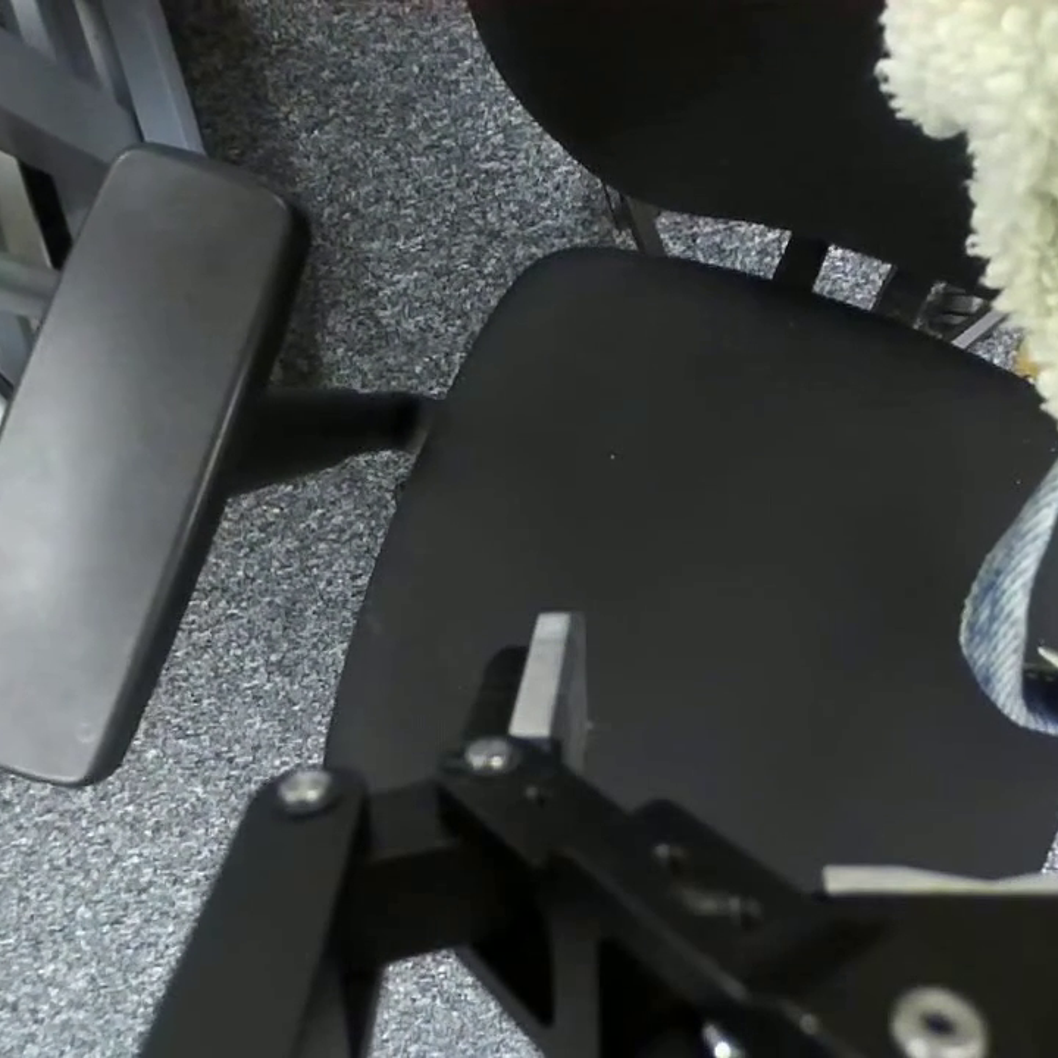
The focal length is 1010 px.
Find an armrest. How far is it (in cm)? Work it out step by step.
Position in the image: (163, 325)
Opposite edges: (4, 425), (219, 508)
Span in pixels = √((219 − 4)² + (508 − 425)²) = 230 px
Real span ≈ 8.3 cm
Depth = focal length × real span ÷ span in pixels = 1010 × 8.3 ÷ 230 = 36.4 cm
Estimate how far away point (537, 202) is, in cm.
108.3
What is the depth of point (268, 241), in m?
0.368
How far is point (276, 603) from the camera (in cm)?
111.4
